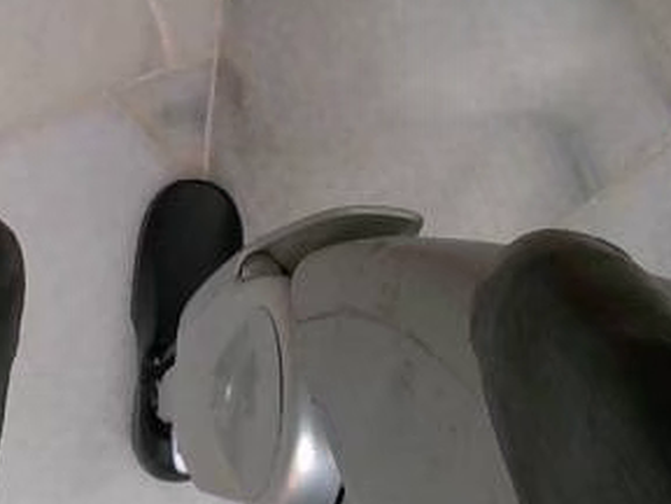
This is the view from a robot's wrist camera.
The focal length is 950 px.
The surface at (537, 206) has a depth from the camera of 27.0 inches.
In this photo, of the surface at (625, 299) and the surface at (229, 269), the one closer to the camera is the surface at (625, 299).
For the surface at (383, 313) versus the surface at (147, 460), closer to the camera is the surface at (383, 313).
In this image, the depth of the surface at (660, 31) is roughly 27.6 inches.
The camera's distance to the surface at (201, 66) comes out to 24.7 inches.
